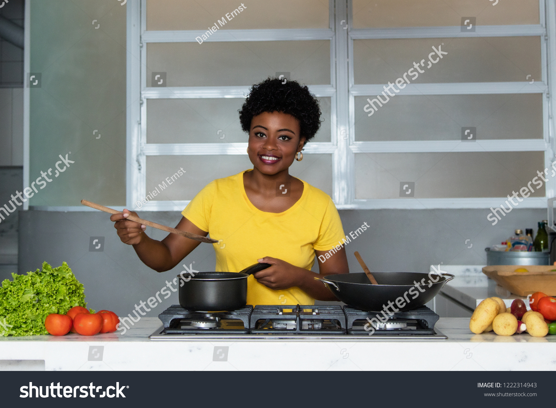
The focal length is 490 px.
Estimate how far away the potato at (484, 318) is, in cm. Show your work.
Edges: (493, 300), (473, 332)
True size parallel to the image plane ≈ 9.2 cm
Apparent size = sqrt((493 - 473)^2 + (332 - 300)^2) = 38 px
Distance from the camera = focal length * true size / apparent size = 490 * 9.2 / 38 = 118.6 cm
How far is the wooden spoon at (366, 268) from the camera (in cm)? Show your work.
Edges: (354, 251), (375, 284)
True size parallel to the image plane ≈ 10.2 cm
Apparent size = sqrt((375 - 354)^2 + (284 - 251)^2) = 39 px
Distance from the camera = focal length * true size / apparent size = 490 * 10.2 / 39 = 128.2 cm
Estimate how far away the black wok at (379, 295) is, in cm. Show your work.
Edges: (319, 279), (451, 279)
True size parallel to the image plane ≈ 30.4 cm
Apparent size = 451 - 319 = 132 px
Distance from the camera = focal length * true size / apparent size = 490 * 30.4 / 132 = 112.8 cm
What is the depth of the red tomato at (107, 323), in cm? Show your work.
Edges: (105, 309), (105, 333)
True size parallel to the image plane ≈ 5.6 cm
Apparent size = 333 - 309 = 24 px
Distance from the camera = focal length * true size / apparent size = 490 * 5.6 / 24 = 114.3 cm
